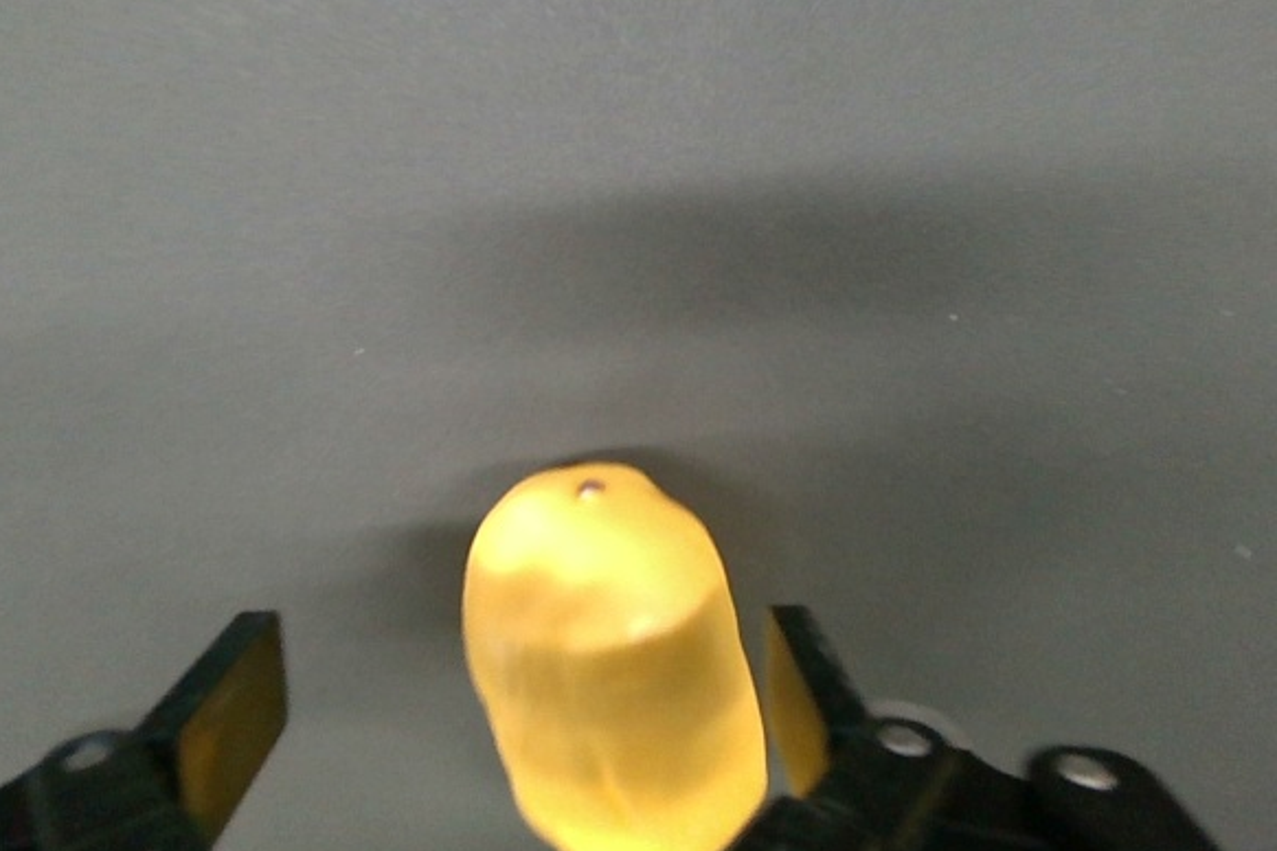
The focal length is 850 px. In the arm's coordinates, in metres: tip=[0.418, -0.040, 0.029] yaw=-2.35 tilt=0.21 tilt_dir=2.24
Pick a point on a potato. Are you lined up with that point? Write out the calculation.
Potato: pixel (606, 656)
Going straight down, the gripper lands at: (528, 666)
Offset right in the picture ≈ 0.016 m
Offset up in the picture ≈ 0.007 m
Picture right, in the arm's axes = (cos(yaw), sin(yaw)) = (cos(-2.35), sin(-2.35)) = (-0.703, -0.711)
Picture up, in the arm's axes = (-sin(yaw), cos(yaw)) = (0.711, -0.703)
Move = offset right × picture right + offset up × picture up = 0.016 × (-0.703, -0.711) + 0.007 × (0.711, -0.703) = (-0.006, -0.016) m
New position = tip + move = (0.418, -0.040) + (-0.006, -0.016) = (0.412, -0.056) m
Length of the move = √((-0.006)² + (-0.016)²) = 0.017 m
Lined up (within 0.02 m)? 0.017 < 0.02, so yes
